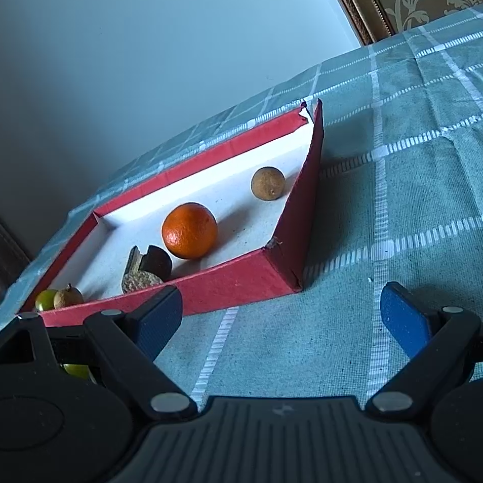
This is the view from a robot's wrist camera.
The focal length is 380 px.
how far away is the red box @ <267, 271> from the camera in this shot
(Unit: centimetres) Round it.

19 centimetres, roughly.

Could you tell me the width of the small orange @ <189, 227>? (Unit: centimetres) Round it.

About 4 centimetres, judging by the image.

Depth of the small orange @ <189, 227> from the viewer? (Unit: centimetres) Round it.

27 centimetres or so.

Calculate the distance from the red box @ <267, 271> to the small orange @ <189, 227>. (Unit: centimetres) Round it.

Just about 10 centimetres.

